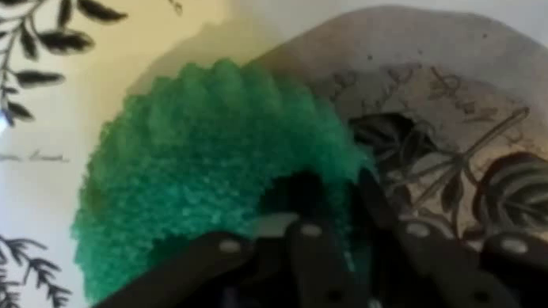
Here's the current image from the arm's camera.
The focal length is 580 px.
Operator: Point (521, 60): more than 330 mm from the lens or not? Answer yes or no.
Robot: No.
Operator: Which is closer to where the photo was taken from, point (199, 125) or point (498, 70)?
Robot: Point (199, 125).
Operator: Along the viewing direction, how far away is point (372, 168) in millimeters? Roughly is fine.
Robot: 191 mm.
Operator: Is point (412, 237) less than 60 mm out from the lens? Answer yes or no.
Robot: No.
